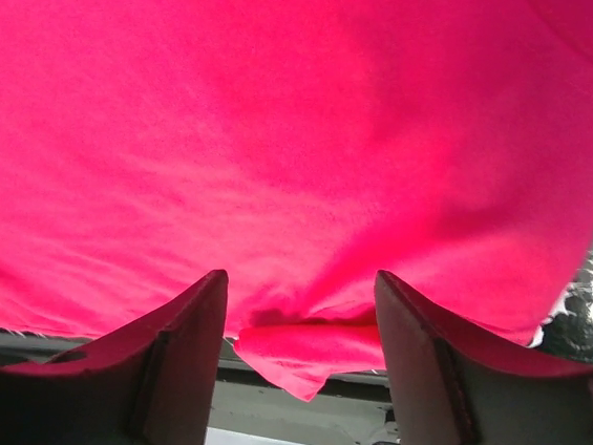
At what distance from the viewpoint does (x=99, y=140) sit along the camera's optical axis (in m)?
0.196

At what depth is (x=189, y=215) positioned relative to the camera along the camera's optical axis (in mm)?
216

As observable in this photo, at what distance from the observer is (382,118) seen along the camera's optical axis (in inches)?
5.94

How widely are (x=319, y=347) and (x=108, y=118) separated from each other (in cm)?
16.1

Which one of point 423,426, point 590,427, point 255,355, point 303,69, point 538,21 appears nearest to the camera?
point 590,427

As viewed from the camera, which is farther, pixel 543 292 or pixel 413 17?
pixel 543 292

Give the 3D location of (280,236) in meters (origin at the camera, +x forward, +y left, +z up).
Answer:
(0.210, 0.008, -0.007)

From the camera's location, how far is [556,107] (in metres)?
0.132

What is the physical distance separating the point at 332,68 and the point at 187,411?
0.115 metres

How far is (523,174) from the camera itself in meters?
0.151

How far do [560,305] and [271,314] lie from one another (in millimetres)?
158

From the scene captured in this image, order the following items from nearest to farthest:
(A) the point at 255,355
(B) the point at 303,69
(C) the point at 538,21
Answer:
1. (C) the point at 538,21
2. (B) the point at 303,69
3. (A) the point at 255,355

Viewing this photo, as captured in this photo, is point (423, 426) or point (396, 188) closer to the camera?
point (423, 426)

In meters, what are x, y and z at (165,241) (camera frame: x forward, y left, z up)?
(0.240, 0.076, -0.011)

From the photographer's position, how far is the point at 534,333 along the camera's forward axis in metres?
0.205

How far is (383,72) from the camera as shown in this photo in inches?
5.48

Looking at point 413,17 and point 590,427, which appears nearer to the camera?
point 590,427

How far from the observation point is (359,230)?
193 mm

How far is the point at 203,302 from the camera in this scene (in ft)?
0.373

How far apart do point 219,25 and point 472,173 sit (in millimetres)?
108

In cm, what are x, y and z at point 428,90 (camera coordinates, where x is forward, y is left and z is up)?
(13.9, -4.5, 4.5)

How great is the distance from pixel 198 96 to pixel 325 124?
5.2 centimetres

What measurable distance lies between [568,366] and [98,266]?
28.0 centimetres
